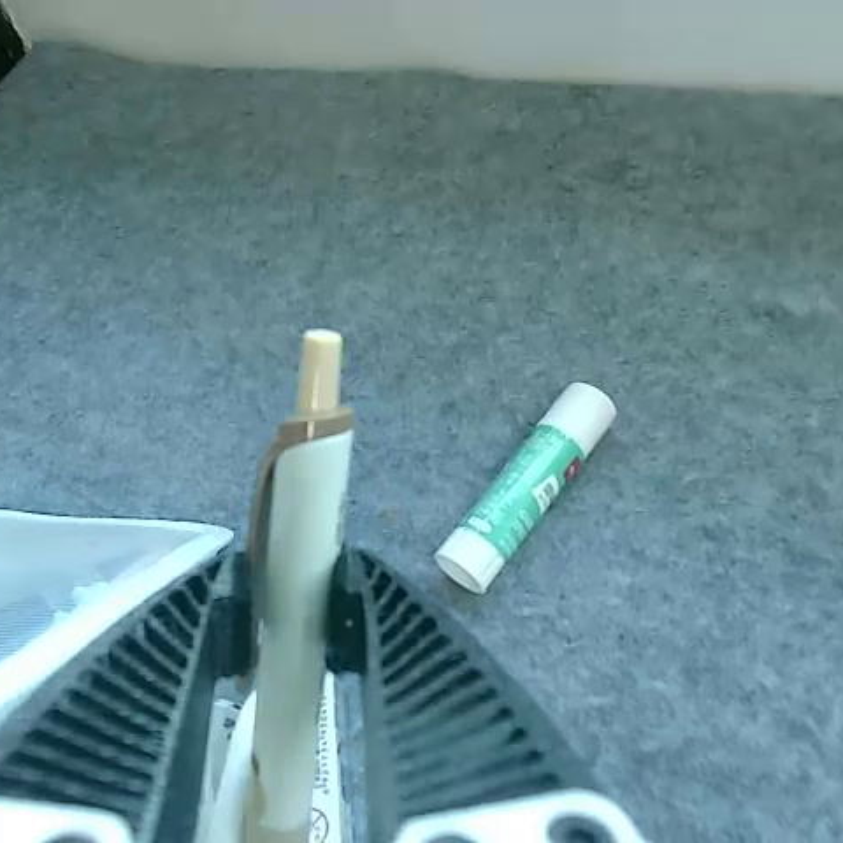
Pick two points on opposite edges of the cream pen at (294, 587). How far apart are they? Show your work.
Real span ≈ 1.3 cm
Edge pixels: (250, 582), (328, 591)
Span in pixels = √((328 - 250)² + (591 - 582)²) = 79 px
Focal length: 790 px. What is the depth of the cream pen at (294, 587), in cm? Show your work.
Depth = focal length · real span / span in pixels = 790 · 1.3 / 79 = 13.0 cm
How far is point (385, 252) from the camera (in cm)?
37.9
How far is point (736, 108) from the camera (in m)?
0.371
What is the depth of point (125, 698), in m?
0.095
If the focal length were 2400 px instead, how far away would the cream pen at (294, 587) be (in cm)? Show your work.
Depth = focal length · real span / span in pixels = 2400 · 1.3 / 79 = 39.5 cm
